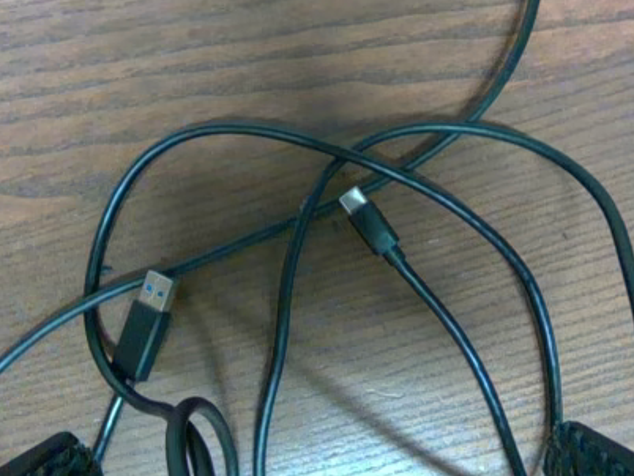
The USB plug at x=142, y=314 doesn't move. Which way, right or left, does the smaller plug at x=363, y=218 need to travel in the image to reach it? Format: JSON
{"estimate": "left"}

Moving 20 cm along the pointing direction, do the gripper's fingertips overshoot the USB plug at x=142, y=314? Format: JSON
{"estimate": true}

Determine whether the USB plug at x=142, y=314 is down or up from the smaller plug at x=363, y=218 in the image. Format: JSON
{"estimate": "down"}

